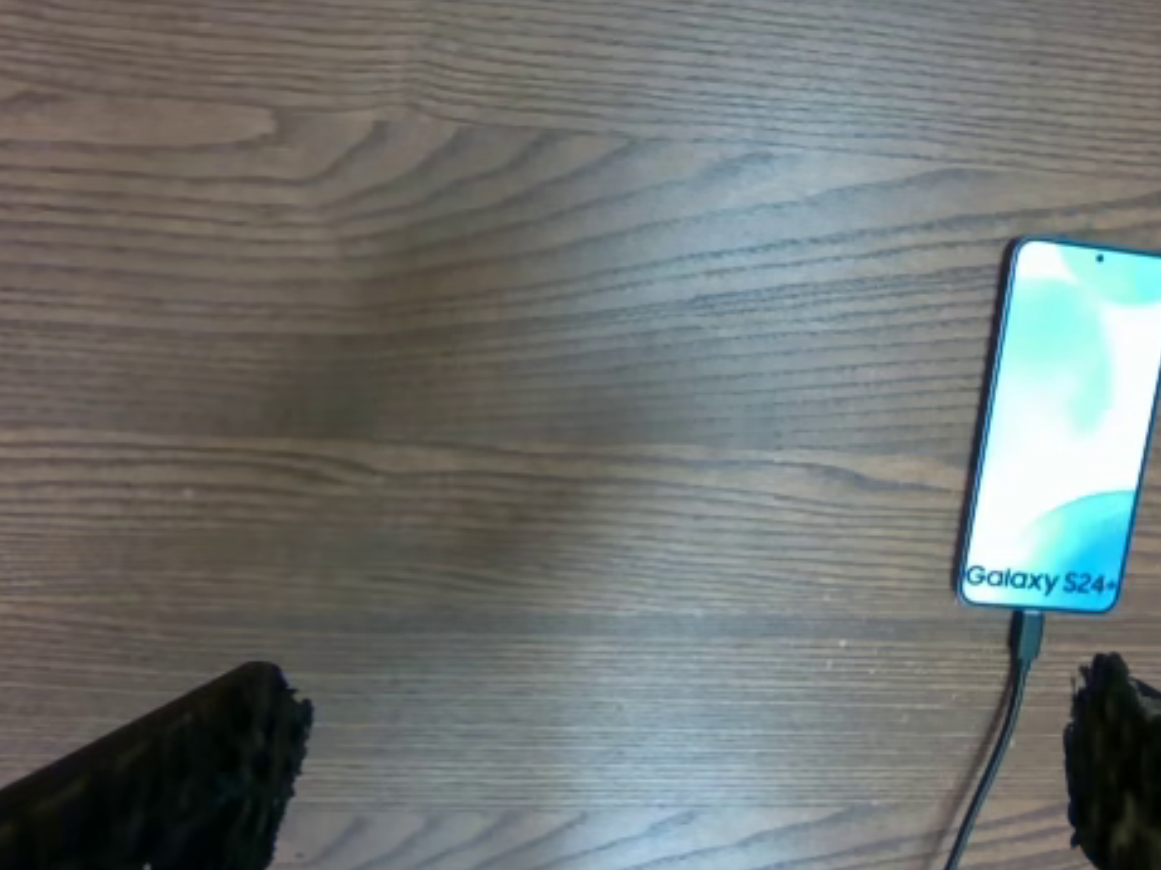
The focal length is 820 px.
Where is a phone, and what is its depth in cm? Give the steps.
Location: (1086, 295)
Edges: (1036, 607), (1098, 247)
Span in the image = √((1098 - 1036)² + (607 - 247)²) = 365 px
Real span ≈ 15.4 cm
Distance from the camera = focal length · real span / span in the image = 820 · 15.4 / 365 = 34.6 cm
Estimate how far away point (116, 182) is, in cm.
29.6
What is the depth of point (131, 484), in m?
0.313
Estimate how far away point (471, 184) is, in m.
0.311
